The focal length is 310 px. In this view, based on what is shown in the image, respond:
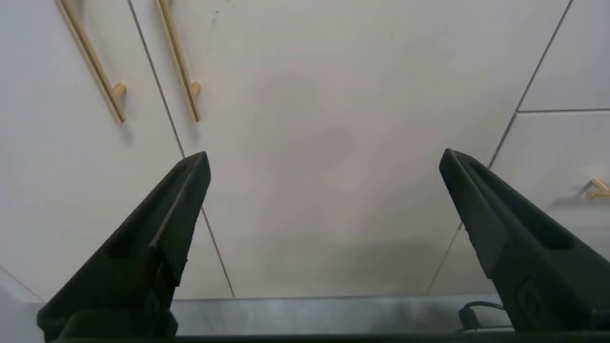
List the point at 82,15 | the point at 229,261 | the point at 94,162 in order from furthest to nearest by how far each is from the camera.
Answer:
the point at 229,261 > the point at 94,162 > the point at 82,15

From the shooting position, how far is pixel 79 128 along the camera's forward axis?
0.319 m

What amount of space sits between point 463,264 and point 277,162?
42.6cm

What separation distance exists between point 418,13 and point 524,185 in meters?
0.300

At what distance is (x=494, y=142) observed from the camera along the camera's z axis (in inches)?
14.03

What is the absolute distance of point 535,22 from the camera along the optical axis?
0.862ft

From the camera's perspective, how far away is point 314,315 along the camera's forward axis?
73.8 cm

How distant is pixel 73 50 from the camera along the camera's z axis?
0.868 ft

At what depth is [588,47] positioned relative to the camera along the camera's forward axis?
0.921ft

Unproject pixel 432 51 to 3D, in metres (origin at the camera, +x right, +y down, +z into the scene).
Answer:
(0.118, -0.111, 0.278)

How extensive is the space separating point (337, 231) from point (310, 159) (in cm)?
15.6

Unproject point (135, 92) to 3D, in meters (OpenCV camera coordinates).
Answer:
(-0.161, -0.078, 0.295)

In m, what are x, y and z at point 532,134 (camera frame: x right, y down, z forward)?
(0.266, -0.045, 0.351)

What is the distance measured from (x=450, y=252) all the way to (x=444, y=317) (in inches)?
11.31

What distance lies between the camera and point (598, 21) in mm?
265

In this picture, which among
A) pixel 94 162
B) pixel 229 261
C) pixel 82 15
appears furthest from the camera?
pixel 229 261

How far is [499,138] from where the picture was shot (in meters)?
0.353

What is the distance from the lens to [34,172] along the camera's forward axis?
0.361m

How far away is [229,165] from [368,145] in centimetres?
16.4

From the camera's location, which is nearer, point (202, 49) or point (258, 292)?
point (202, 49)

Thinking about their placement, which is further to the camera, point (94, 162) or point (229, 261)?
point (229, 261)

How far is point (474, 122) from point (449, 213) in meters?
0.168
